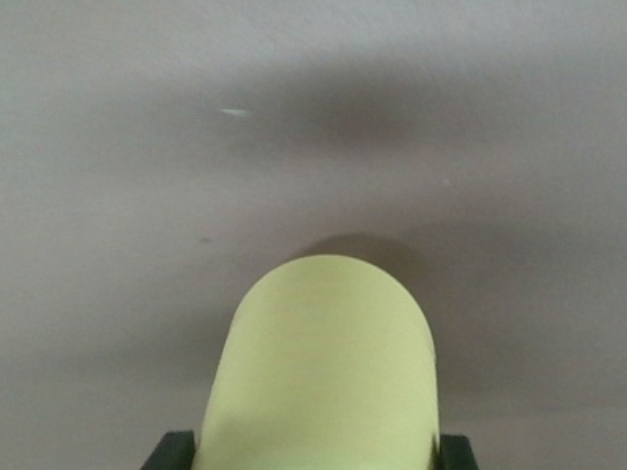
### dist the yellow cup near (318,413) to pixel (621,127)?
That's roughly 14.9 centimeters.

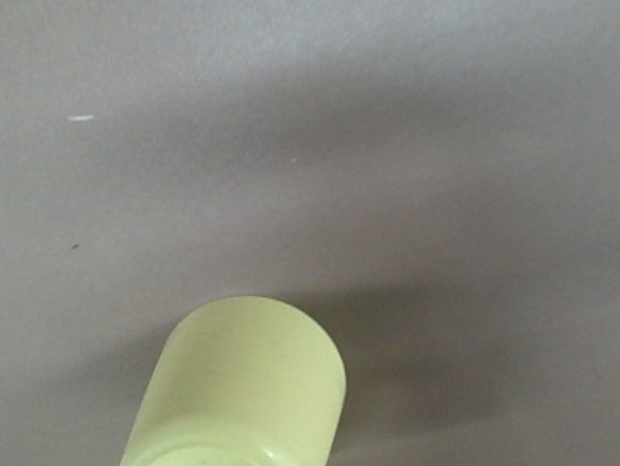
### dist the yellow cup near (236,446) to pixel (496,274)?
That's roughly 12.3 centimeters.

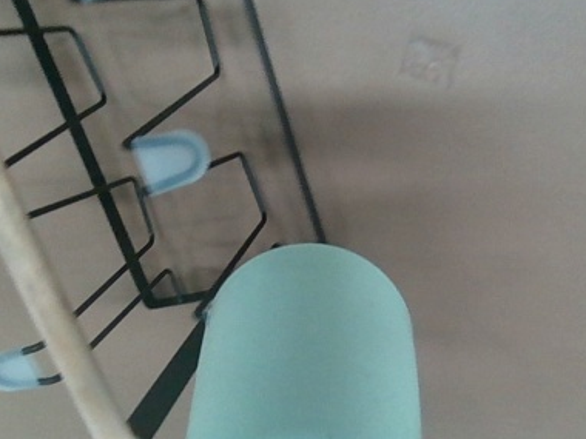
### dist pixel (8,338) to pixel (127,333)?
That's roughly 9.4 centimeters.

